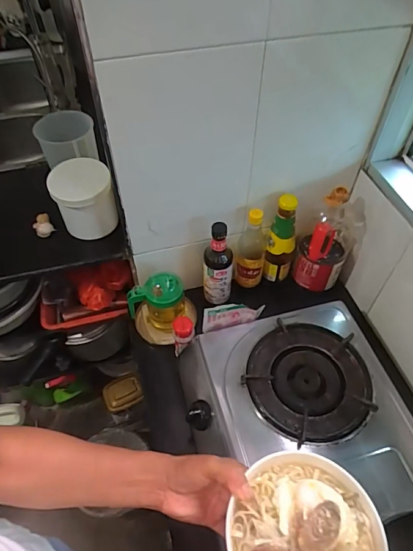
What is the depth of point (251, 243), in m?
0.883
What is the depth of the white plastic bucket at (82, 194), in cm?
87.7
